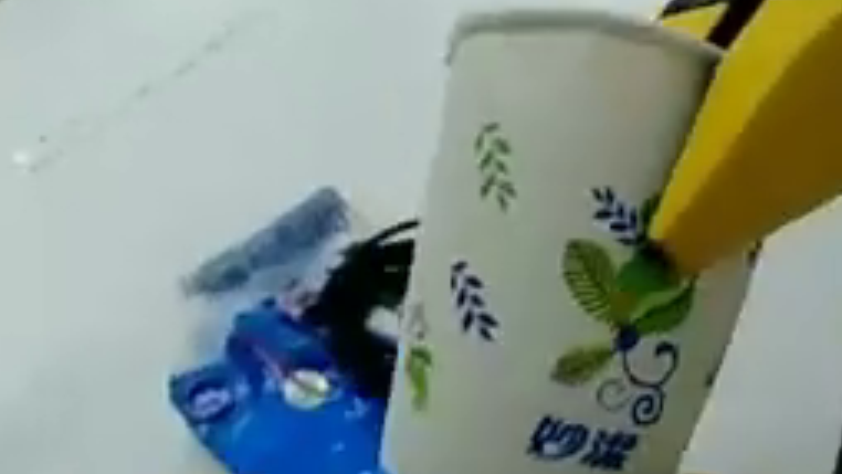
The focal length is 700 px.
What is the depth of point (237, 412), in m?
0.279
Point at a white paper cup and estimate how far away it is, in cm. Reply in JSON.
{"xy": [558, 359], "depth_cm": 10.1}
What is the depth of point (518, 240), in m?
0.103
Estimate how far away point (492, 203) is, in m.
0.106
